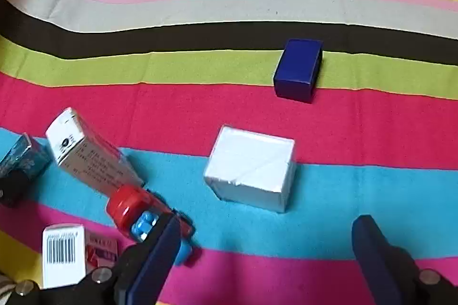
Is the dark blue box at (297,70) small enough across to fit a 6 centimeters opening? Yes
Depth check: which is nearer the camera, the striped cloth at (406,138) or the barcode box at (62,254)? The barcode box
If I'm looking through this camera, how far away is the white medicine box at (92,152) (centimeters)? 14.4 centimeters
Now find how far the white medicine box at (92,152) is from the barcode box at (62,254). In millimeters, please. 68 millimeters
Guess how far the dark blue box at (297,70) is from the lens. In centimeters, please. 20.8 centimeters
